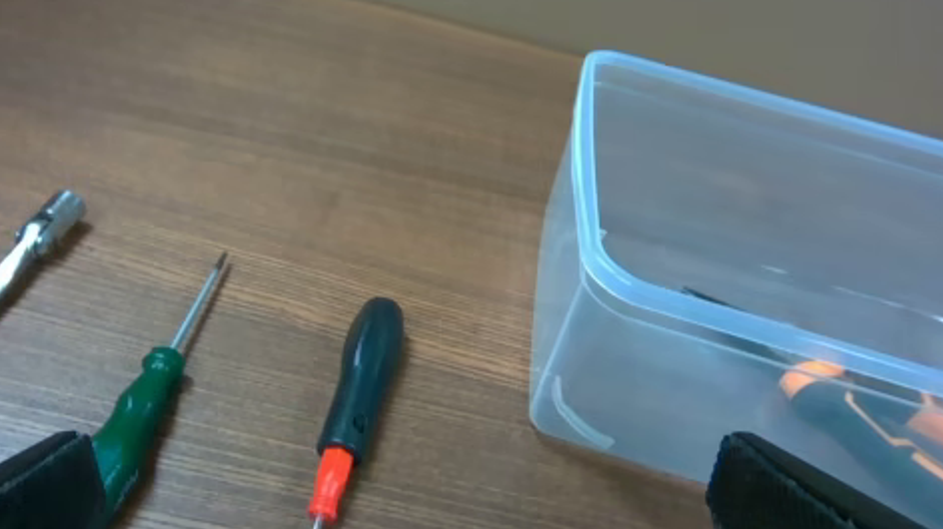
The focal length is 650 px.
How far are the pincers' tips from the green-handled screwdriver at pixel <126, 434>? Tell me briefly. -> About 16 centimetres straight-line.
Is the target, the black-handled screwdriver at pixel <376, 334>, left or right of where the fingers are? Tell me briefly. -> Left, as far as I can tell.
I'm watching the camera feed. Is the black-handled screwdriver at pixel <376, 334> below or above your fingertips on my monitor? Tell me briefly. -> In the photo, the black-handled screwdriver at pixel <376, 334> is above the fingertips.
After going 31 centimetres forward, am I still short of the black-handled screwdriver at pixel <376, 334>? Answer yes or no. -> No.
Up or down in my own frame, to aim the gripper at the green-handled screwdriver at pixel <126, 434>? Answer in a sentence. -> The gripper should go down.
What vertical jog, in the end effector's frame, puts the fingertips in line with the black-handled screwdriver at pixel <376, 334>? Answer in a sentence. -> Move the gripper 8 centimetres down.
